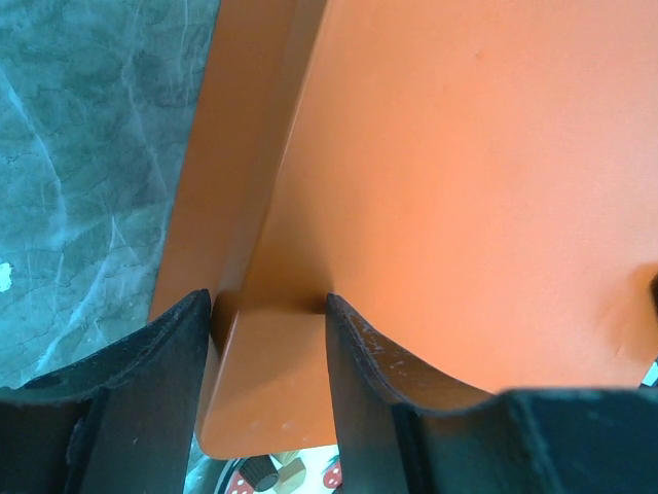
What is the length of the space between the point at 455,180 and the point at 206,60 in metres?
0.10

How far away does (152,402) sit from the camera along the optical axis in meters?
0.08

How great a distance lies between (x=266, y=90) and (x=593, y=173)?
0.16 metres

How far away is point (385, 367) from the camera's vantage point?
8.6cm

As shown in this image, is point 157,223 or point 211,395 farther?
point 157,223

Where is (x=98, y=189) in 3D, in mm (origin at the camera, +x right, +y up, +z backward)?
(-82, 20, -150)

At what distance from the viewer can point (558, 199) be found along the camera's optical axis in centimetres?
20.1

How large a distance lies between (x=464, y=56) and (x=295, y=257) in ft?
0.27

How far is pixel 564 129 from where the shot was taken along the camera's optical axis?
0.19 meters

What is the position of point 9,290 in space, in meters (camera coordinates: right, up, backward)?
(-0.111, -0.015, -0.143)

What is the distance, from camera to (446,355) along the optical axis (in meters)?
0.20

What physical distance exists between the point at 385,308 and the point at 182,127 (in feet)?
0.33

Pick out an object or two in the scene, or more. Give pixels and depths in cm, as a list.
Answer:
- lid [488,185]: 17.2 cm

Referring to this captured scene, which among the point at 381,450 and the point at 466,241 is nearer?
the point at 381,450

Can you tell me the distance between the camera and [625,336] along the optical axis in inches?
11.33

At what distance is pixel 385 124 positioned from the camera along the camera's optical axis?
13.4 centimetres

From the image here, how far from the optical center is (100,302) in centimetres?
16.9
